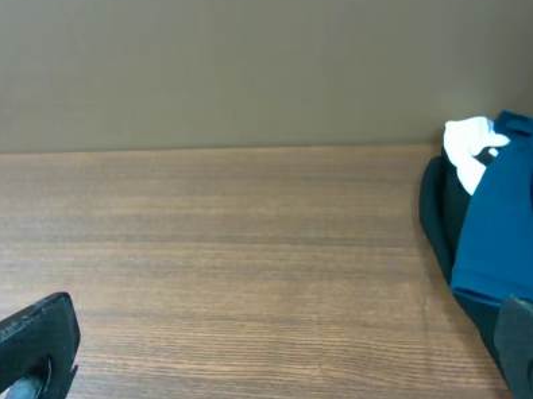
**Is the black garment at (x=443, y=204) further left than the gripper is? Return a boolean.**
false

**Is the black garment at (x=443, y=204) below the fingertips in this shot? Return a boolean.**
false

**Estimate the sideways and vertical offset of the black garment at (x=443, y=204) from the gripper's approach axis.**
15.1 cm to the right / 16.4 cm down

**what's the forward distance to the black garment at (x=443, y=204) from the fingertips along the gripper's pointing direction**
32.5 cm

